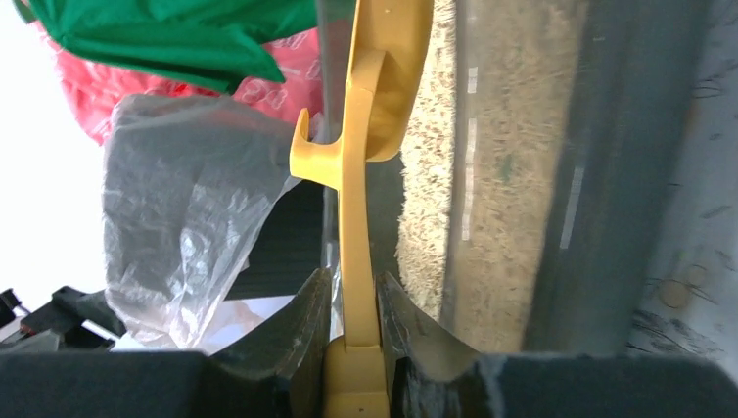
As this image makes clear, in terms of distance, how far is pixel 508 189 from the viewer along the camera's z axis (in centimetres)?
13.3

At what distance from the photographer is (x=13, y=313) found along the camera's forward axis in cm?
46.3

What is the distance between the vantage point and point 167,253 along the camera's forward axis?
1.223 feet

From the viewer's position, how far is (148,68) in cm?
48.5

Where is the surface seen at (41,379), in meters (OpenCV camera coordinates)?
(-0.026, 0.013, 0.032)

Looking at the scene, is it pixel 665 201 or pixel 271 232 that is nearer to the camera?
pixel 665 201

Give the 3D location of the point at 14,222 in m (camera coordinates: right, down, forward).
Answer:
(-0.687, 0.026, 0.789)

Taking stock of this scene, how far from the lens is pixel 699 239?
15.2cm

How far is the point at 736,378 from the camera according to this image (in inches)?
5.45

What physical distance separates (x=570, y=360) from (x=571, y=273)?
0.110m

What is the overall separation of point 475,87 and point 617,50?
0.127ft

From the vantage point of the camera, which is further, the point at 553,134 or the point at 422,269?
the point at 422,269

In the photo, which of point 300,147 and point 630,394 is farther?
point 300,147

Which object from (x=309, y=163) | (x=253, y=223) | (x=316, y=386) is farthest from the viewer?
(x=253, y=223)

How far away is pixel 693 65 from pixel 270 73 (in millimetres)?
432

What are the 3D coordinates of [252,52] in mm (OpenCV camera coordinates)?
(-136, -181, 491)

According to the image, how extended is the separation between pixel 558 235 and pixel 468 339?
0.045m

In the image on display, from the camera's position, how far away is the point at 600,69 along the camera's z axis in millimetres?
120

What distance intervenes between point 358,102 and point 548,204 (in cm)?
7.1

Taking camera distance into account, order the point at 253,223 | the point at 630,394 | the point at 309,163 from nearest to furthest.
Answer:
the point at 630,394 → the point at 309,163 → the point at 253,223

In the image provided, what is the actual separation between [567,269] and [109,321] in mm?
496

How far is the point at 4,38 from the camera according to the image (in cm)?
78.8

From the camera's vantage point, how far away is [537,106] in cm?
12.7
